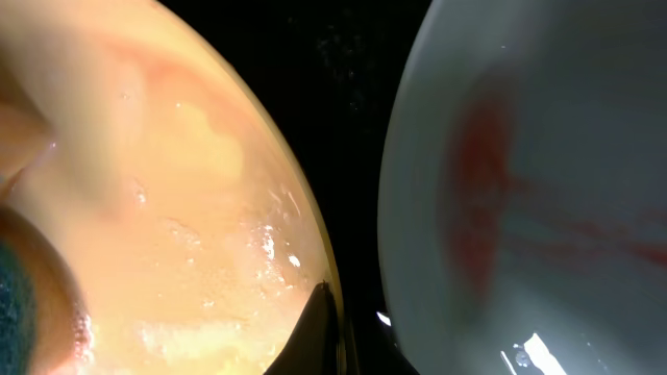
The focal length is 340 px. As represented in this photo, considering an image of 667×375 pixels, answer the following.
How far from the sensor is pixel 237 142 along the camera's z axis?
0.095 meters

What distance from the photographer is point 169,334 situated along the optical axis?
11.6 cm

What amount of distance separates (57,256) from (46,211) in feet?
0.057

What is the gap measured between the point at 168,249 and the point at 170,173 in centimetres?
2.5

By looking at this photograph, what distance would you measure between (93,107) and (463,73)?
10.9 cm

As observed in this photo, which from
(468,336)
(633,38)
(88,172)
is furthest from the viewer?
(88,172)

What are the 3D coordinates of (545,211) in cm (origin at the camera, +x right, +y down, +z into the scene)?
(5.1, 0.6, 7.9)

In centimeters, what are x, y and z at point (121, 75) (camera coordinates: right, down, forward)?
(-6.3, -3.3, 10.0)

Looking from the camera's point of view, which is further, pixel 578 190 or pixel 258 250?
pixel 258 250

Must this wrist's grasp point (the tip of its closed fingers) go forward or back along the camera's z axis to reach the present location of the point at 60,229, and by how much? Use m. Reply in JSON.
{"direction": "forward", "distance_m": 0.026}

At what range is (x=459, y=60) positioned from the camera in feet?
0.247

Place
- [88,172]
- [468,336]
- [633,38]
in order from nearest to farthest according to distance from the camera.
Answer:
[633,38]
[468,336]
[88,172]

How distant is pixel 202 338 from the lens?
0.113 m

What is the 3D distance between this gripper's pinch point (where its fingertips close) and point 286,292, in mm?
15

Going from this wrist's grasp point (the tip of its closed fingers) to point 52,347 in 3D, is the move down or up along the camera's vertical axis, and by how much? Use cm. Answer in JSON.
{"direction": "down", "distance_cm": 2.6}

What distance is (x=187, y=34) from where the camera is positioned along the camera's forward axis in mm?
91

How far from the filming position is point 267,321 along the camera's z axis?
105 millimetres

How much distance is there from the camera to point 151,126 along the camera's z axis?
101mm

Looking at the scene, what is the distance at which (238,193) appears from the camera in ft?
0.320

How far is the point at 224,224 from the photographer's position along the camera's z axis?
0.101 metres

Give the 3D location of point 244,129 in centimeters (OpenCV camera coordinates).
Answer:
(-2.4, -1.6, 9.4)

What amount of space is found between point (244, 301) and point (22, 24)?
0.354ft

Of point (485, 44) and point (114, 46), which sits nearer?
point (485, 44)

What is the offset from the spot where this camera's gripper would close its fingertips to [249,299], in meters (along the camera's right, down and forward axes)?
(-0.025, 0.000, 0.010)

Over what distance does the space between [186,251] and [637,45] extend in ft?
0.410

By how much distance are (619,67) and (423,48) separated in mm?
40
